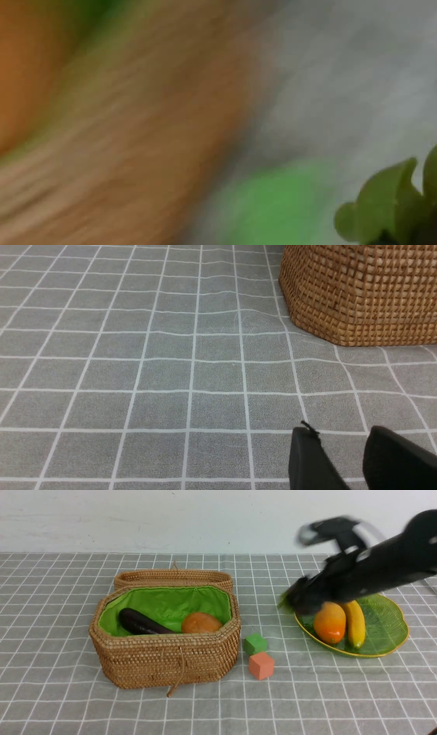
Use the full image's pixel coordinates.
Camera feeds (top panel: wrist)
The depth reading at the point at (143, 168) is 10 in.
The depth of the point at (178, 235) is 13 in.
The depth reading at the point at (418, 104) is 13 in.
